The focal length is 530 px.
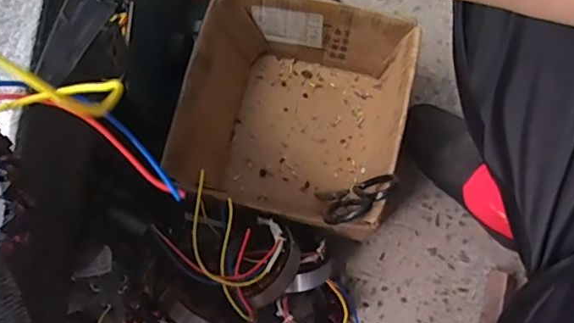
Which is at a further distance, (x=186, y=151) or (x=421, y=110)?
(x=421, y=110)

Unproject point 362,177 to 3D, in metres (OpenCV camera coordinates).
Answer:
(0.117, 0.025, 0.817)

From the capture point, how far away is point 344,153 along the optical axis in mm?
824

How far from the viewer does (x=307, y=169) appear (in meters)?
0.82

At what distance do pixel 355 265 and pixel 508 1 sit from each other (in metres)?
0.54

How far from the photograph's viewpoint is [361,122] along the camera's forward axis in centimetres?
83.8

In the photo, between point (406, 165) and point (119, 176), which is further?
point (406, 165)

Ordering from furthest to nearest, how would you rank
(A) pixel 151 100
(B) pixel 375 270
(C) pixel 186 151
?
(B) pixel 375 270 → (C) pixel 186 151 → (A) pixel 151 100

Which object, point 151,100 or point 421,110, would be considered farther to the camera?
point 421,110

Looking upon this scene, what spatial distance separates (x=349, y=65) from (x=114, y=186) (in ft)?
1.32

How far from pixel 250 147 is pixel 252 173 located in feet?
0.14

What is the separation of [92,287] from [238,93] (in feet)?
1.17

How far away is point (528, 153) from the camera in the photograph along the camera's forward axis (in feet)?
1.36

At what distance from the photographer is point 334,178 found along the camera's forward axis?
815mm

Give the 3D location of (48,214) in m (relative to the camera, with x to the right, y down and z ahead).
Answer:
(-0.313, 0.070, 0.697)

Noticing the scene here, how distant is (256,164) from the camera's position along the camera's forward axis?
0.81 m

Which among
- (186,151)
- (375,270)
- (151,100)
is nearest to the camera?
(151,100)

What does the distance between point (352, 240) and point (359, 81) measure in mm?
253

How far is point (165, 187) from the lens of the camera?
294mm

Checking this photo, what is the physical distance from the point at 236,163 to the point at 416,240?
299 mm

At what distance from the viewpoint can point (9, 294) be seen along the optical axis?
24.3 centimetres

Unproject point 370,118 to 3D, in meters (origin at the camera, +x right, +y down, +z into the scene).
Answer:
(0.132, -0.068, 0.839)

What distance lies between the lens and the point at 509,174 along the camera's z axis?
455 mm
